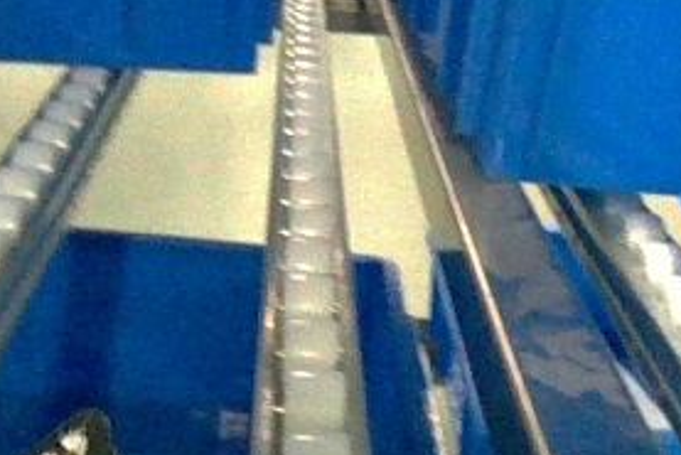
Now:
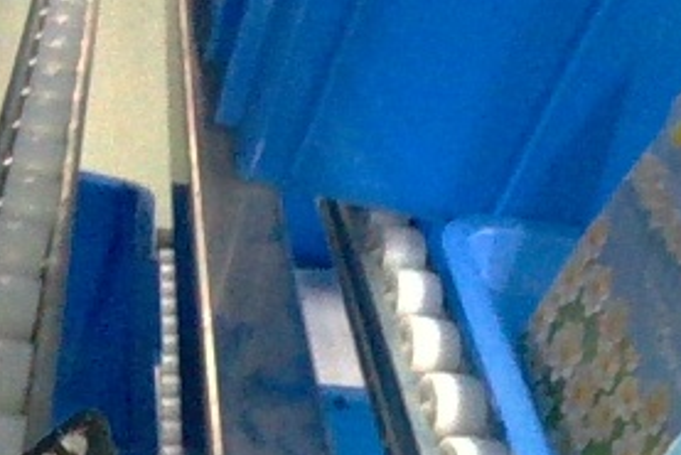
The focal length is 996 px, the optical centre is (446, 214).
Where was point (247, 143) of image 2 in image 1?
[487, 145]
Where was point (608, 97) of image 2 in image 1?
out of view
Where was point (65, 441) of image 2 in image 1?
on the gripper
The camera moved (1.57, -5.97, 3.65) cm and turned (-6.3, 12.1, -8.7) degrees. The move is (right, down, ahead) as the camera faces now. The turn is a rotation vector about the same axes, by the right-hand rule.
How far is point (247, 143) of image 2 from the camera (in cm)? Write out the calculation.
Same point in image 1: (487, 145)
Lens distortion: small
Without the rotation = (487, 145) rotated by (6.3, -12.1, 8.7) degrees = (294, 23)
Disparity in y = 23 - 143 = -120 px
Pixels from centre = 23 - 214 = -191 px
Depth = (focal length × move down - pixels from centre × move ahead) / disparity = (996 × (-5.97) - (-191) × 3.65) / (-120) = (-5946.12 - (-697.15)) / (-120) = -5248.97 / (-120) = 43.7 cm
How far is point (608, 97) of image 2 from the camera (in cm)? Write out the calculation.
Same point in image 1: out of view, so can't triangulate
Depth ≈ 45.4 cm
